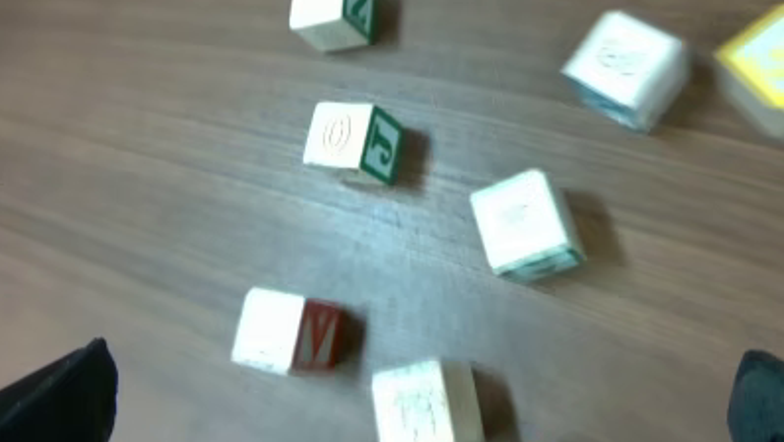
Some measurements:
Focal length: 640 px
**Question:** How far off is the pale block located at (532,245) from the hand's fingertips? Tell me briefly.
**Answer:** 139 mm from the fingertips.

**Question:** Figure out the distance from the fingertips to the wooden cube located at (629,68). Answer in a sentence.
**Answer:** I estimate 171 mm.

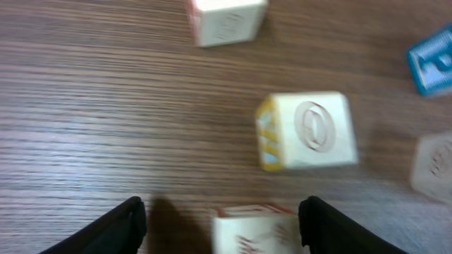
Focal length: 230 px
**Question:** How far off is the blue-marked cube from the hand's fingertips? Tell me briefly.
**Answer:** 135 mm from the fingertips.

**Question:** Figure out the distance from the fingertips to the pale block located at (432,170). Answer in a sentence.
**Answer:** I estimate 119 mm.

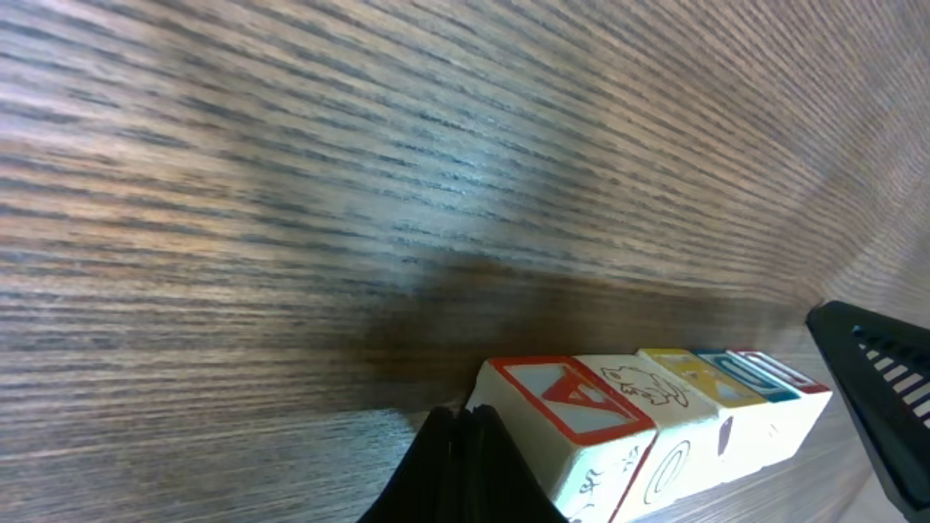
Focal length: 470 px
**Question:** How far off is the pale block located at (583,433) from the hand's fingertips? Tell me briefly.
**Answer:** 24 mm from the fingertips.

